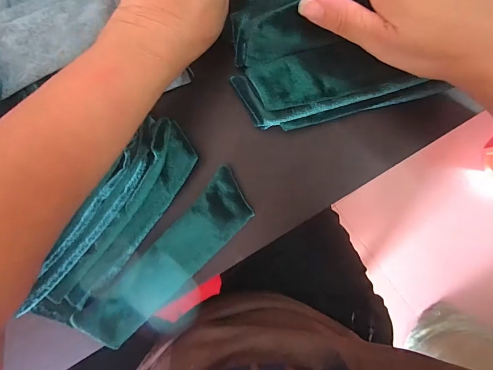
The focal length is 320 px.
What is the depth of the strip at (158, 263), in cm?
26.7
